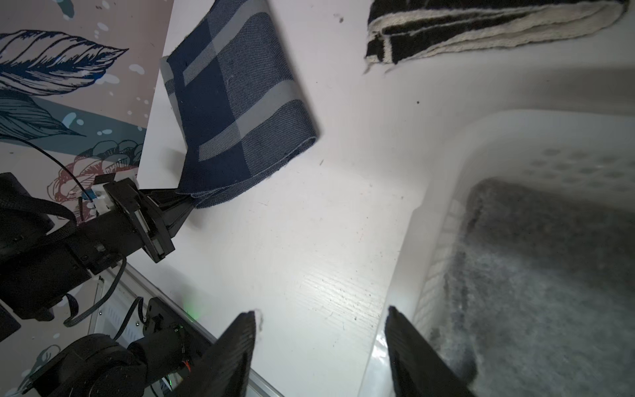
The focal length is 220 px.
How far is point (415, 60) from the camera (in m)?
0.241
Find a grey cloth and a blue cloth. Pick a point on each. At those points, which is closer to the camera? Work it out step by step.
Grey cloth: at (539, 324), depth ≈ 15.0 cm
Blue cloth: at (245, 124), depth ≈ 31.9 cm
Compare the depths: 15.0 < 31.9
Answer: grey cloth
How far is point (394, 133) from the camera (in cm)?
24.6
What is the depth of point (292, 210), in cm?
29.6
